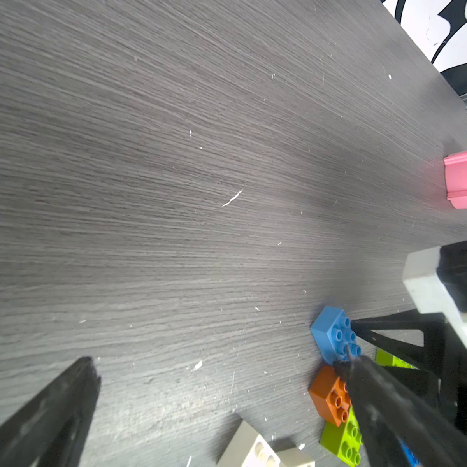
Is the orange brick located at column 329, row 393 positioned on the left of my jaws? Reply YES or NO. NO.
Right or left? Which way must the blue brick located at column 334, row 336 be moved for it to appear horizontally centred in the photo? Left.
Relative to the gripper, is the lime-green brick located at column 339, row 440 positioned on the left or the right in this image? Right.
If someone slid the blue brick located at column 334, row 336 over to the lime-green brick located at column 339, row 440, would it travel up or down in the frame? Down.
